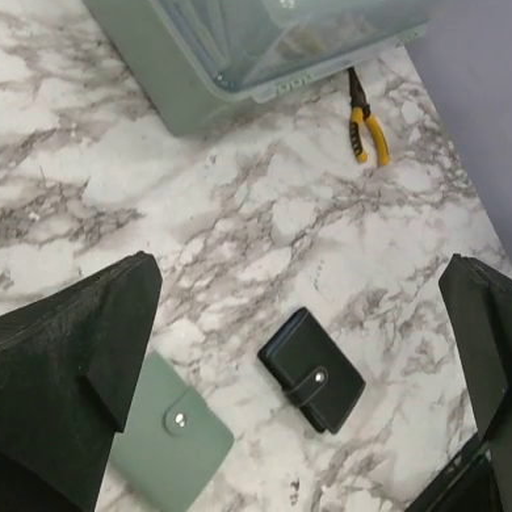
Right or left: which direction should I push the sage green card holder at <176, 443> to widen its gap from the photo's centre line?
left
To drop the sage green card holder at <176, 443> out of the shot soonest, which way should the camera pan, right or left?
right
